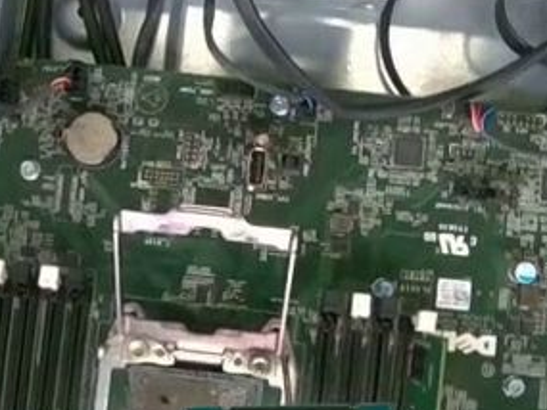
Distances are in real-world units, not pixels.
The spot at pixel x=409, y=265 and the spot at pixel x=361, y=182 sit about 3.7 cm from each other.
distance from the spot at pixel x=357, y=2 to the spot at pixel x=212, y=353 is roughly 13.8 cm
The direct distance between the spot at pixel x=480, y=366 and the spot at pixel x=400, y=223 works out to 6.3 cm.
